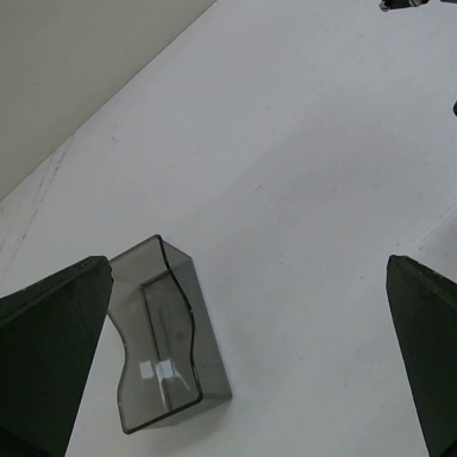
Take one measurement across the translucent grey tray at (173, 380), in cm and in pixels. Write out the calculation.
Real size ≈ 16.9 cm
Opposite edges: (129, 250), (180, 421)
Size in the image = √((180 - 129)² + (421 - 250)²) = 178 px
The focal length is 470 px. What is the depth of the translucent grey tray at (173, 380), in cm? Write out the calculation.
Depth = focal length · real size / size in the image = 470 · 16.9 / 178 = 44.6 cm
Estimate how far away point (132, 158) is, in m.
0.581
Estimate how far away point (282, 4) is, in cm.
57.1
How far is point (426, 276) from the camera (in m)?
0.118
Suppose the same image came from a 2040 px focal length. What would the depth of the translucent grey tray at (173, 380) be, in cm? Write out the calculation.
Depth = focal length · real size / size in the image = 2040 · 16.9 / 178 = 193.7 cm
